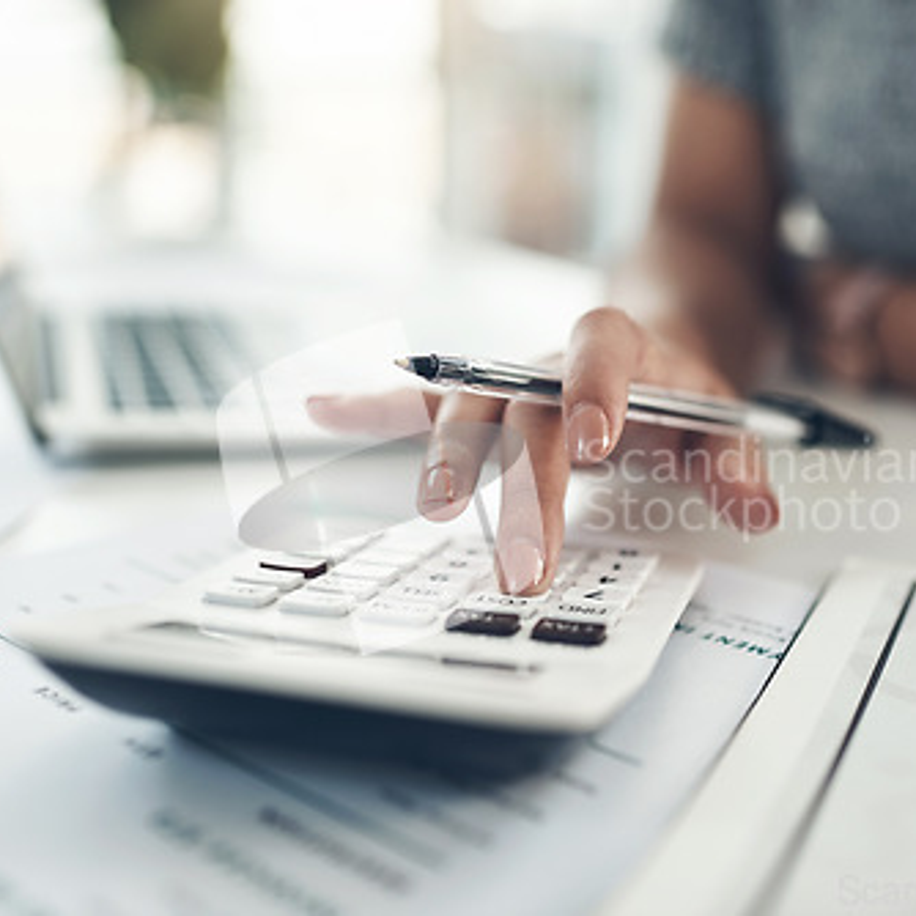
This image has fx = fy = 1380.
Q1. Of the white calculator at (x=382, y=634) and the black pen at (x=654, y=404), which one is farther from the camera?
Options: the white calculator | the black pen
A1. the black pen

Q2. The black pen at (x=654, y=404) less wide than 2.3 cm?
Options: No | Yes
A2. Yes

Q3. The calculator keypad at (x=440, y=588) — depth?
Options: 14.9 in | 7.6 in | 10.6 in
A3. 14.9 in

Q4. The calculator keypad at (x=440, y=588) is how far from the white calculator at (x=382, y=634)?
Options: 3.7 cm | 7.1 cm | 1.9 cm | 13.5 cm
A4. 3.7 cm

